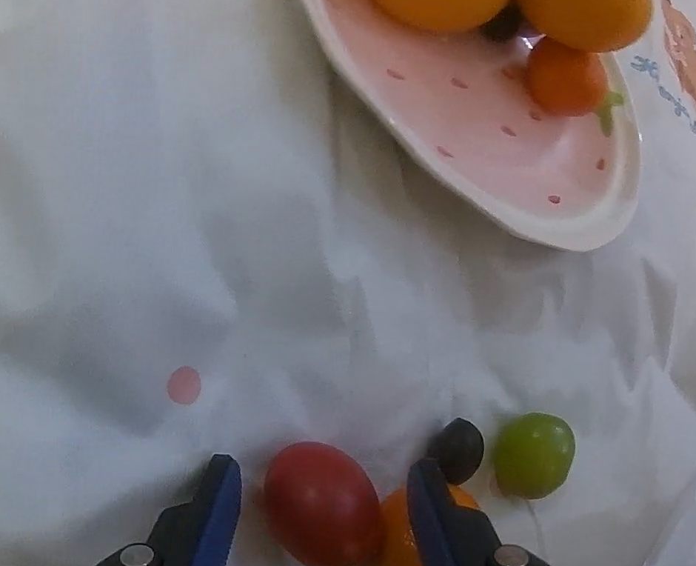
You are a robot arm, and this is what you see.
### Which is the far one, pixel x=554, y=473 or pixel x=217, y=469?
pixel x=554, y=473

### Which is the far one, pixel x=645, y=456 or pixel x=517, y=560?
pixel x=645, y=456

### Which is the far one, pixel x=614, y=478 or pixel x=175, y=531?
pixel x=614, y=478

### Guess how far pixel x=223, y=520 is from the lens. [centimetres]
8.9 centimetres

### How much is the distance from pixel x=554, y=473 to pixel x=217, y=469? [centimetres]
11.9 centimetres

